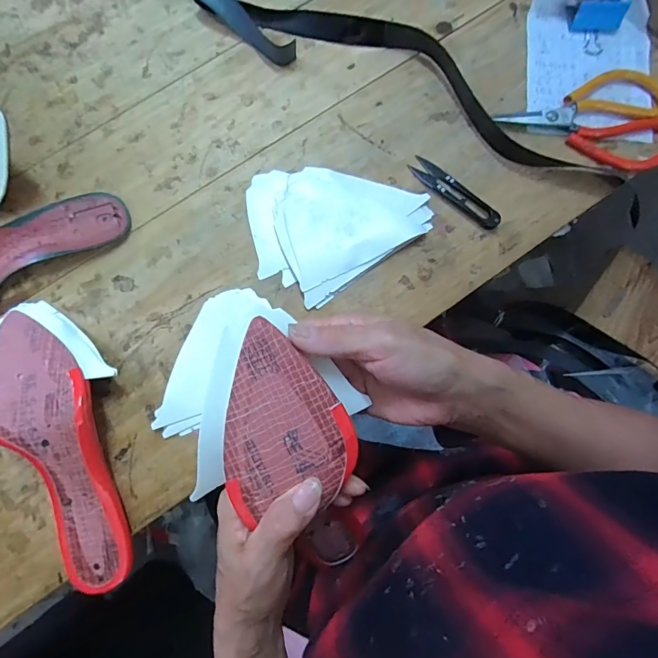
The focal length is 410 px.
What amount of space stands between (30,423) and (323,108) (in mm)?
397

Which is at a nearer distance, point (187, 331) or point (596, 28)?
point (187, 331)

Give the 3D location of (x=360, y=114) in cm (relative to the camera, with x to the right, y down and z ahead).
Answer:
(3.2, -22.8, 42.9)

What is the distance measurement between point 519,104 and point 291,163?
0.832 ft

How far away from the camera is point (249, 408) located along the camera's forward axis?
25.9 cm

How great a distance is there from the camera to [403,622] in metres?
0.207

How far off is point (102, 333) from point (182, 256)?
104 millimetres

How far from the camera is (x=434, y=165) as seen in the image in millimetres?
421

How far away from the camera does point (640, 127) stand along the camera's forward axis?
0.438m

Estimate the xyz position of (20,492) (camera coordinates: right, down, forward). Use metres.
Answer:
(-0.274, 0.145, 0.356)

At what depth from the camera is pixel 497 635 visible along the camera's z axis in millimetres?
184

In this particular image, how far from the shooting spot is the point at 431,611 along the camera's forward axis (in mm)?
204

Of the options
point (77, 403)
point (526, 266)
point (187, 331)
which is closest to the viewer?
point (77, 403)

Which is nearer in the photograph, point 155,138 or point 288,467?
point 288,467

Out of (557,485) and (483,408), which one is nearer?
(557,485)

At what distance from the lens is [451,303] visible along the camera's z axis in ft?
1.303

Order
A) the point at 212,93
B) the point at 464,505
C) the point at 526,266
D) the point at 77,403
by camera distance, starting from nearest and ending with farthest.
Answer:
the point at 464,505 → the point at 77,403 → the point at 212,93 → the point at 526,266

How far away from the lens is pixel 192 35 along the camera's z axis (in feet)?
1.424

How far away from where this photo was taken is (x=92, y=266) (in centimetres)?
39.0

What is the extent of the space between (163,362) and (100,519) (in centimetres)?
13.7

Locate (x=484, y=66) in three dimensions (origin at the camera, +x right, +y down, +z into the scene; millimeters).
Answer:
(169, -288, 448)

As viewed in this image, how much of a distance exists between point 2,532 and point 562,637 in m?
0.419

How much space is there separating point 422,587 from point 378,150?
377mm
